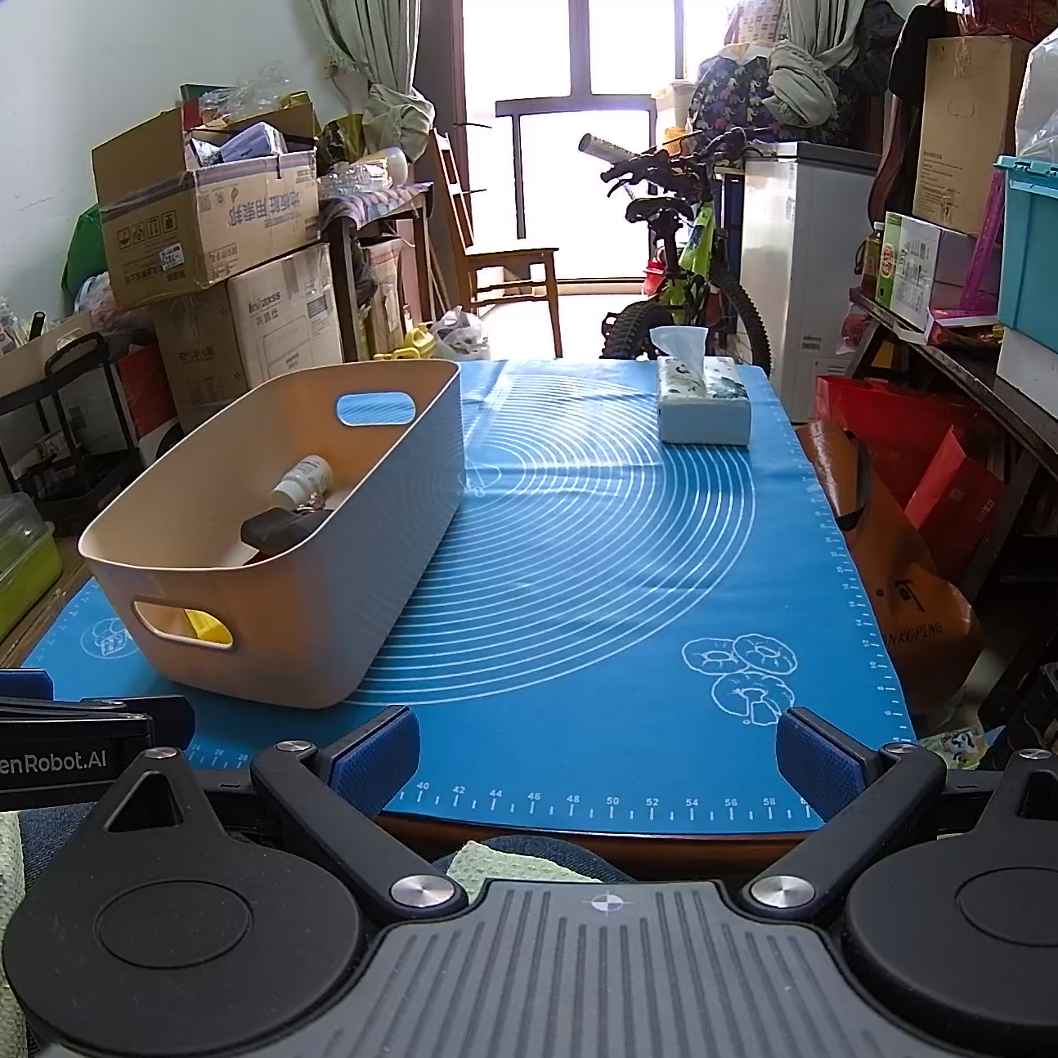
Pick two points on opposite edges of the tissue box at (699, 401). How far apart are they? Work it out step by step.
Physical span ≈ 9.0 cm
Edges: (657, 402), (749, 401)
Span in pixels = √((749 − 657)² + (402 − 401)²) = 92 px
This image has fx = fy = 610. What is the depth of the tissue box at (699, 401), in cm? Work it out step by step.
Depth = focal length × physical span ÷ span in pixels = 610 × 9.0 ÷ 92 = 59.7 cm
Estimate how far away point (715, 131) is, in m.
1.79
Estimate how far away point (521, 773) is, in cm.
30.9
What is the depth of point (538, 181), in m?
2.84
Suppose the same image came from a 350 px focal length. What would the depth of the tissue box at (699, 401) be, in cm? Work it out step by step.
Depth = focal length × physical span ÷ span in pixels = 350 × 9.0 ÷ 92 = 34.2 cm
